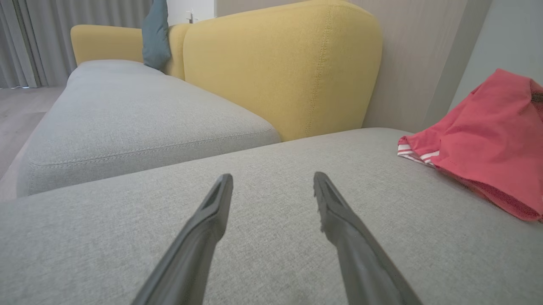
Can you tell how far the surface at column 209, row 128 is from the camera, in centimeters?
49.2 centimeters.
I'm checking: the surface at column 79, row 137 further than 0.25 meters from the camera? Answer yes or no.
Yes.
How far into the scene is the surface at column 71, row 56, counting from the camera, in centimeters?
244.3 centimeters.
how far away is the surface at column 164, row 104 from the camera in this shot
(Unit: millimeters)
553 millimeters.
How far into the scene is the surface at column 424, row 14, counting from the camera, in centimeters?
56.0 centimeters.
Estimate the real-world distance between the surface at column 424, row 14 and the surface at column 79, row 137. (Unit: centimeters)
89.3 centimeters.
